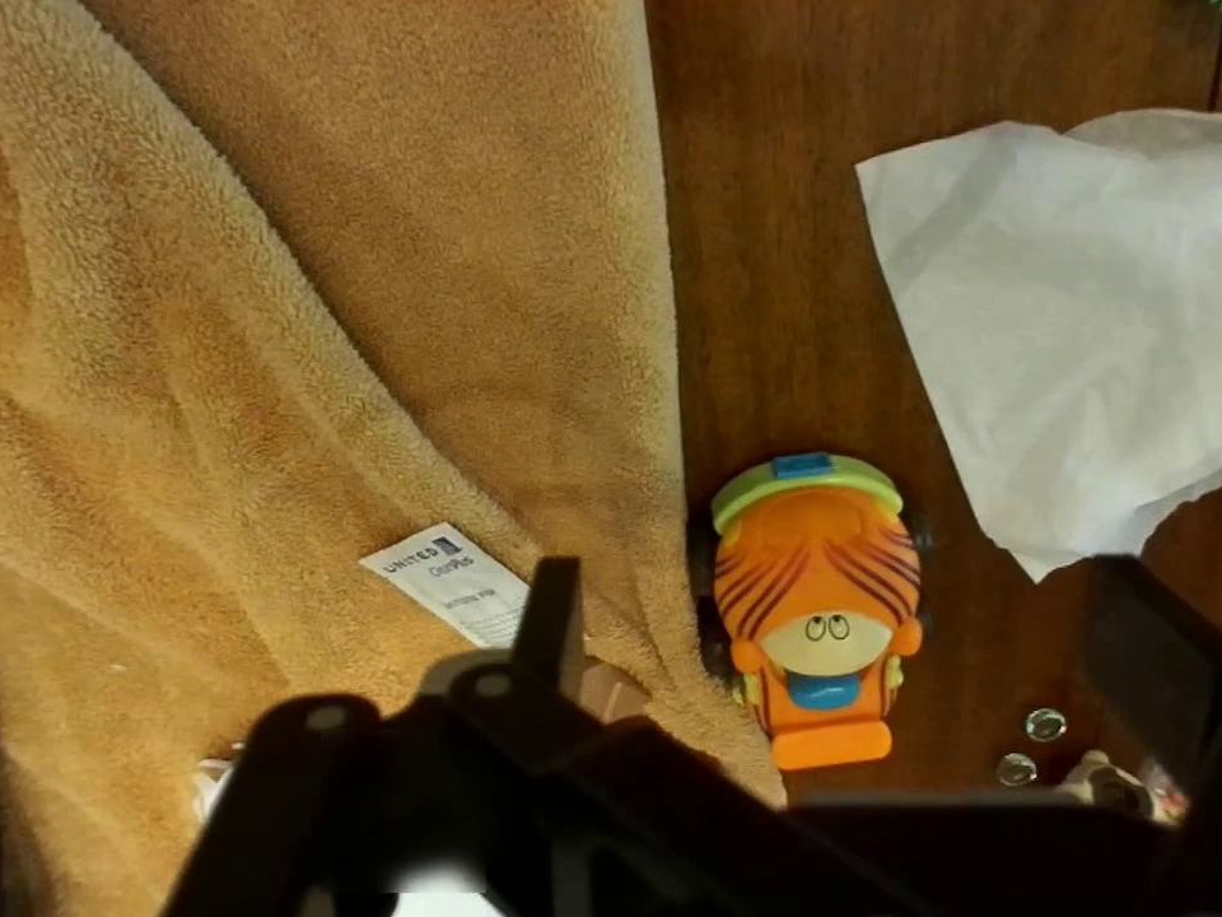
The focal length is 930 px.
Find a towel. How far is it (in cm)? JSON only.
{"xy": [256, 284], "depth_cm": 29.7}
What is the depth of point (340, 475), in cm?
34.2
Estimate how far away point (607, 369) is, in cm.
34.2
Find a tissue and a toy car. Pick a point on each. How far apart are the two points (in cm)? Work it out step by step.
Tissue: pixel (1179, 275), depth ≈ 33.1 cm
Toy car: pixel (805, 555), depth ≈ 33.4 cm
Difference in the image plane ≈ 16.5 cm
Depth difference = 33.4 - 33.1 = 0.3 cm
Total distance = √(difference in the image plane² + depth difference²) = √(16.5² + 0.3²) = 16.5 cm
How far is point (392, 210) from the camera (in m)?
0.313
